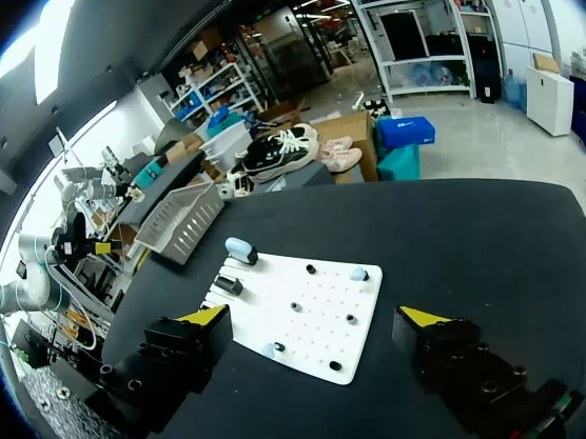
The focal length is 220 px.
The surface at [204, 60] and the surface at [177, 112] are 66.0 inches apart.
The range from the camera to the surface at [191, 211] is 20.8 inches.
The z-distance from the camera to the surface at [206, 402] is 9.4 inches.
Between the surface at [298, 320] and the surface at [204, 60], the one that lies farther from the camera is the surface at [204, 60].
The distance between the lens and the surface at [157, 266] is 23.4 inches.
Between the surface at [177, 112] and the surface at [211, 261], the one that lies farther from the camera is the surface at [177, 112].
